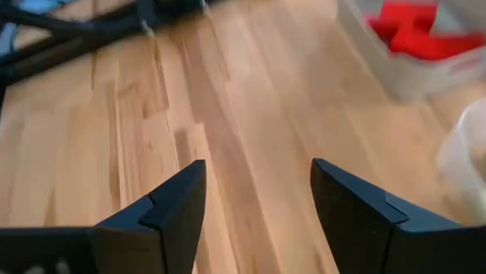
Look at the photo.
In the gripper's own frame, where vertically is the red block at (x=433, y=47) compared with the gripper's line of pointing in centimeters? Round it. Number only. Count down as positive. -3
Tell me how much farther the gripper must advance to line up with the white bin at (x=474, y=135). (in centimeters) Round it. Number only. 17
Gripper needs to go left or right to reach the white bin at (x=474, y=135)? right
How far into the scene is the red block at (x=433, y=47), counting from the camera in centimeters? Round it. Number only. 31
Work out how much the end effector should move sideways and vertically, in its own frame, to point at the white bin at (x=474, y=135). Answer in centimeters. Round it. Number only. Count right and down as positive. (25, 6)
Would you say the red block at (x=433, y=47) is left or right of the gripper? right
